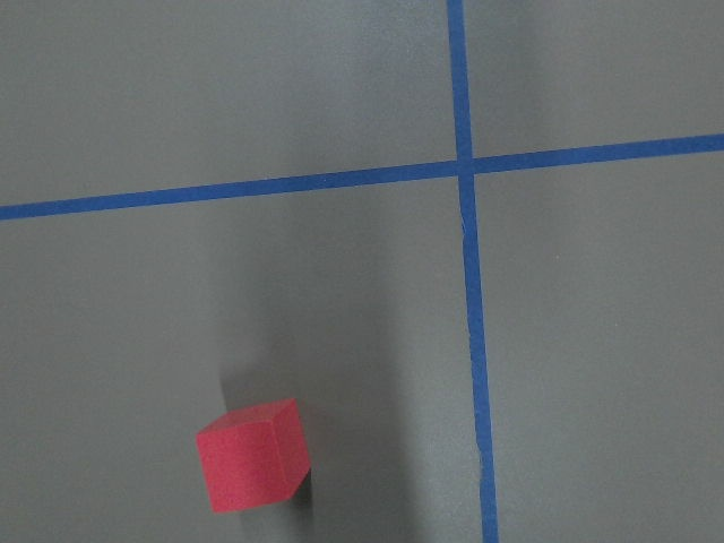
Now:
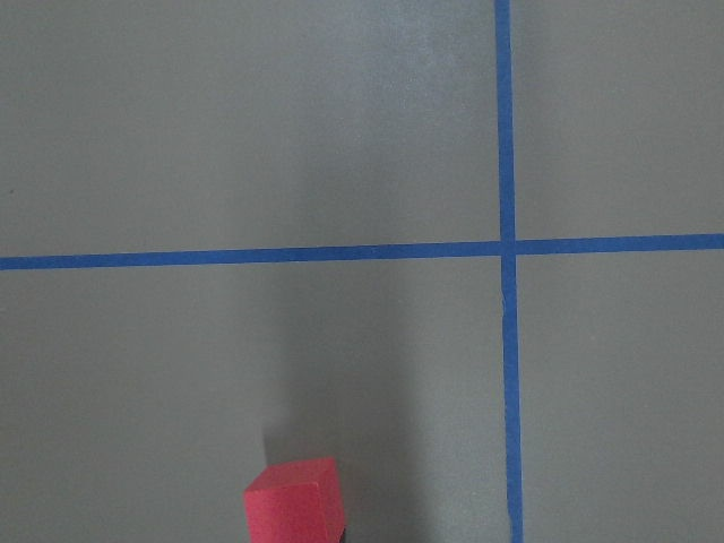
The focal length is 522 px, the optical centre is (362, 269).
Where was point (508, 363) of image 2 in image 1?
[471, 289]
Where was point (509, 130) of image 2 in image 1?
[461, 40]
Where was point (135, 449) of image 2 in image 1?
[89, 403]
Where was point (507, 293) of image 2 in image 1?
[466, 215]
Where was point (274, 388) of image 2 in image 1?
[229, 330]
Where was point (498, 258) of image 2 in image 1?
[455, 178]
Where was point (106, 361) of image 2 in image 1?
[53, 313]
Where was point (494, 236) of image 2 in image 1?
[451, 156]
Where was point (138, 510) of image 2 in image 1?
[97, 465]
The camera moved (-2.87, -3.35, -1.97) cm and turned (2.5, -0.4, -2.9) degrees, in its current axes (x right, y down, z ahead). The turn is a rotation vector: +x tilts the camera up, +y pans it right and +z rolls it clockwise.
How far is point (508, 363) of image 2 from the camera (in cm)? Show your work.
Match in image 1: (471, 289)
Lens distortion: small
Corrected for the turn = (471, 289) rotated by (-2.5, 0.4, 2.9) degrees = (473, 318)
Parallax in y = 318 − 363 = -45 px
Pixels from centre = 318 − 269 = 49 px
Depth = (focal length × move down − pixels from centre × move ahead) ÷ parallax = (522 × (-3.35) − 49 × (-1.97)) ÷ (-45) = (-1748.7 − (-96.53)) ÷ (-45) = -1652.17 ÷ (-45) = 36.7 cm
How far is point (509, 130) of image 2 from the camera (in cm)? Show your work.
Match in image 1: (461, 40)
Lens distortion: small
Corrected for the turn = (461, 40) rotated by (-2.5, 0.4, 2.9) degrees = (474, 72)
Parallax in y = 72 − 130 = -58 px
Pixels from centre = 72 − 269 = -197 px
Depth = (focal length × move down − pixels from centre × move ahead) ÷ parallax = (522 × (-3.35) − (-197) × (-1.97)) ÷ (-58) = (-1748.7 − 388.09) ÷ (-58) = -2136.79 ÷ (-58) = 36.8 cm
